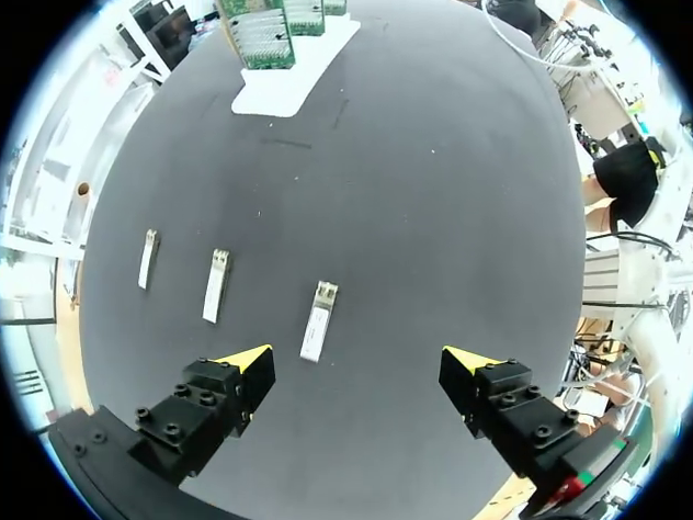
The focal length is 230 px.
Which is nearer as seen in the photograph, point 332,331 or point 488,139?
point 332,331

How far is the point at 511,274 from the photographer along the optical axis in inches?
6.70

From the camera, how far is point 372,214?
176 millimetres

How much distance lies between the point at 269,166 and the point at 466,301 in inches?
7.94

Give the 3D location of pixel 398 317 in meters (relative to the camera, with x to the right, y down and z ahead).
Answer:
(0.039, 0.043, 0.167)

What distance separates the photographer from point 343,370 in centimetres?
16.2

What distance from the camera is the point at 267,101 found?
0.188 m

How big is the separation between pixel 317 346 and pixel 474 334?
128mm

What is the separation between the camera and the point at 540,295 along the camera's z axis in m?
0.168

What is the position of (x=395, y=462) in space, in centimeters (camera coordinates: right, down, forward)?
(4.3, 18.8, 14.9)

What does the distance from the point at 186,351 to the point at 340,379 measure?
0.466ft

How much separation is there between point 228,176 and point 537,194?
31.4cm

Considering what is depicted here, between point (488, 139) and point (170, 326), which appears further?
point (488, 139)

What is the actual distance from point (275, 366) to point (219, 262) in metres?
0.093

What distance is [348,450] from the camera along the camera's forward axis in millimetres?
152

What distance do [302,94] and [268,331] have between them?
0.740 feet

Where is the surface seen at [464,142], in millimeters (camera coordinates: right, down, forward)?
(115, -118, 185)

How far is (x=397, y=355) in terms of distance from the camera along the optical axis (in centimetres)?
16.4

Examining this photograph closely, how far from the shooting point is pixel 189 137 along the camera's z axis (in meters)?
0.188

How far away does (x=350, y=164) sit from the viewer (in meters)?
0.181
